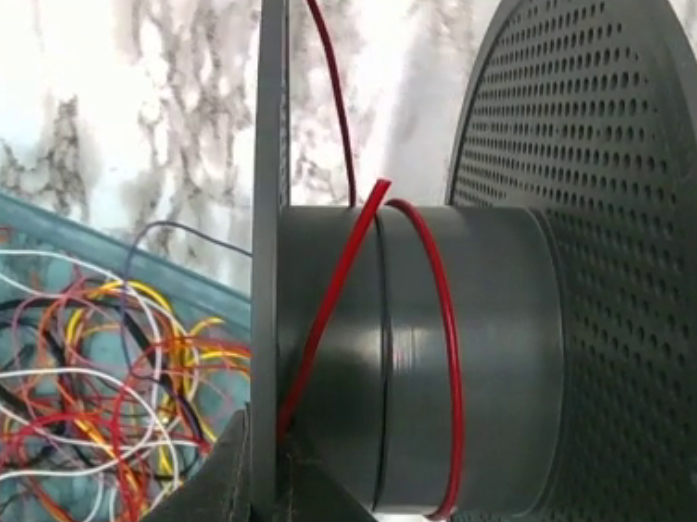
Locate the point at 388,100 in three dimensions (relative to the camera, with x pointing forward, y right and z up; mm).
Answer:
(387, 20, 82)

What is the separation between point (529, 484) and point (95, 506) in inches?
14.15

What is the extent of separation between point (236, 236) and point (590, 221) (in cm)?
28.1

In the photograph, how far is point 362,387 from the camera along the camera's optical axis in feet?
0.510

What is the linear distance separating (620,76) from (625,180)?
0.020 m

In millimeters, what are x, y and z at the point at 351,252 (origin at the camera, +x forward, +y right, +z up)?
(158, 0, 2)

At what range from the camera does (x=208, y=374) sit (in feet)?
1.351

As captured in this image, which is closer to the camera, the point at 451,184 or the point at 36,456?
the point at 451,184

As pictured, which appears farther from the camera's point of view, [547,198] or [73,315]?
[73,315]

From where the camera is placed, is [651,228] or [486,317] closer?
[651,228]

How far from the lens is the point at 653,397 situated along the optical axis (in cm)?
12.4

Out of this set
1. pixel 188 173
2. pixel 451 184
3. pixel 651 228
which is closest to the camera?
pixel 651 228

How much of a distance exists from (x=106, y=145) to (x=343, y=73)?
14.5 centimetres

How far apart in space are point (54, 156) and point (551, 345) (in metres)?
0.358

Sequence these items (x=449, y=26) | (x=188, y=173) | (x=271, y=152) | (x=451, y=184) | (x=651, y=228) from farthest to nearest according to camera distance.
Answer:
(x=188, y=173)
(x=449, y=26)
(x=451, y=184)
(x=651, y=228)
(x=271, y=152)

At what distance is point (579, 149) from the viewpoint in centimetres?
16.2

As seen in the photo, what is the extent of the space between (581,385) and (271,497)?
80 mm

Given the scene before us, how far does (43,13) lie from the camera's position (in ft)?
1.389

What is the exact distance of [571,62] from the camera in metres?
0.168

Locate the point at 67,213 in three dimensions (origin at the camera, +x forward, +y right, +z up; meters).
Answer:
(0.433, -0.169, 0.028)

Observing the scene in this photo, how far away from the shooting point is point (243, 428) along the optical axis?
132mm

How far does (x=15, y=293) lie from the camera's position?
1.432 ft

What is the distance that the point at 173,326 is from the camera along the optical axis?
40.6 cm
